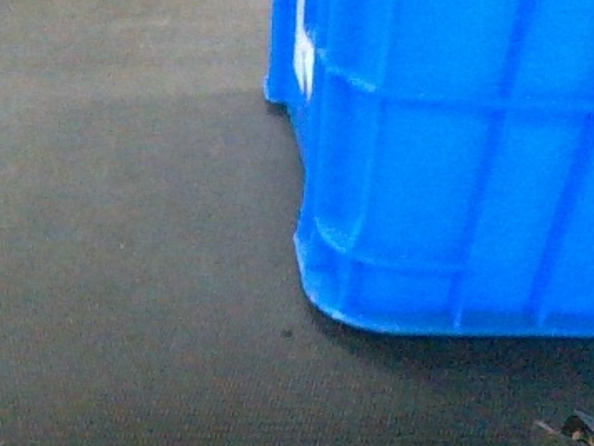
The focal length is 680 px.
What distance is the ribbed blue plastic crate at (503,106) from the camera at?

0.204 m.

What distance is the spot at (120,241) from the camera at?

0.303 m.

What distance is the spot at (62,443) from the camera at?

0.199 m.

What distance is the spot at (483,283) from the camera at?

0.234 m.

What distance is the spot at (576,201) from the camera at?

0.220 m.

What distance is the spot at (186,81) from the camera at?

0.558 m.

